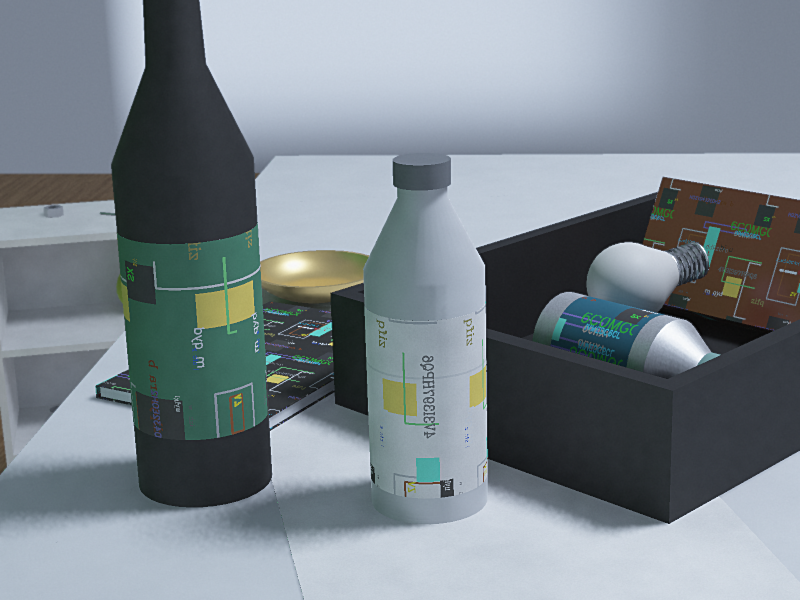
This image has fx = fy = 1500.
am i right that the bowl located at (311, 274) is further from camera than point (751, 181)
No.

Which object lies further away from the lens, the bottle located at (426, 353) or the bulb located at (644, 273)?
The bulb.

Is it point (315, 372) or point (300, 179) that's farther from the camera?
Point (300, 179).

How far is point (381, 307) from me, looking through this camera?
30.3 inches.

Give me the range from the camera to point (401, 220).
30.2 inches.

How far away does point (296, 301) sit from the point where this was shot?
45.8 inches.

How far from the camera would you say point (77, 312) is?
93.6 inches.

